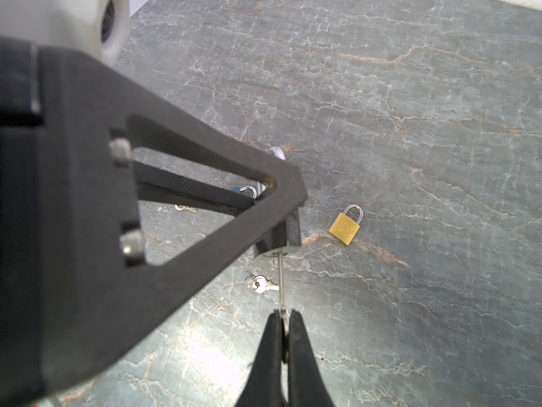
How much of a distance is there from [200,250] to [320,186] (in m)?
0.224

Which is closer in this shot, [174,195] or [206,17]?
[174,195]

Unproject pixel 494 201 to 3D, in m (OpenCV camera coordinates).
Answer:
(0.238, -0.002, 0.231)

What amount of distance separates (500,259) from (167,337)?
0.342 metres

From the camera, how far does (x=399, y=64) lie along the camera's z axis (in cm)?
30.6

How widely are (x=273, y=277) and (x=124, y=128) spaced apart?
0.213 meters

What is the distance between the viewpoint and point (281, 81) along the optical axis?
0.330 m

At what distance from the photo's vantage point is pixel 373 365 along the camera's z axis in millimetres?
207

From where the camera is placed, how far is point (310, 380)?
56mm

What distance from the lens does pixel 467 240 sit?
0.224 meters

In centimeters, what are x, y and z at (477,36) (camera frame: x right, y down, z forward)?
(29.2, -22.1, 29.9)

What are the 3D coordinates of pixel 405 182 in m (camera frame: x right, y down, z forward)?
(0.155, -0.023, 0.253)

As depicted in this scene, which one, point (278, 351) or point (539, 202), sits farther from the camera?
point (539, 202)

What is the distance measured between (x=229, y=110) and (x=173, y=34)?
0.672 feet

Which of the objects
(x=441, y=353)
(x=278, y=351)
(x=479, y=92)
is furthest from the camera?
(x=479, y=92)

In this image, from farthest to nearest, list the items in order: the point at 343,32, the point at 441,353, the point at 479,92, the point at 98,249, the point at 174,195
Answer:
1. the point at 343,32
2. the point at 479,92
3. the point at 441,353
4. the point at 174,195
5. the point at 98,249

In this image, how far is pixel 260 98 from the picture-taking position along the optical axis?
1.073 ft

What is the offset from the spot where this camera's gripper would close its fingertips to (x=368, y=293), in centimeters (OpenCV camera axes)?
(9.4, 3.6, 12.9)

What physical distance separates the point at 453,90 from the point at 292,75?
214 mm

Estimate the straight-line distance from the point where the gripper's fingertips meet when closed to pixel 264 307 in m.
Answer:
0.152

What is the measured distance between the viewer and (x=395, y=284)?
0.732 feet

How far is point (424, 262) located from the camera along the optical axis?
0.737 feet

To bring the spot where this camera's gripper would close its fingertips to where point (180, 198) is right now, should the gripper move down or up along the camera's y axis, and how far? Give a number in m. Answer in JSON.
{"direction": "up", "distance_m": 0.050}

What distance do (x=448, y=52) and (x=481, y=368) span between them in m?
0.353

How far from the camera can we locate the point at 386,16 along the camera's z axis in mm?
338

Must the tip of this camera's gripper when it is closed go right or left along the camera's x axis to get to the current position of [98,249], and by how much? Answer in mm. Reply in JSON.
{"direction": "left", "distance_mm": 37}

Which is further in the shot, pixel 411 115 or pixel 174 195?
pixel 411 115
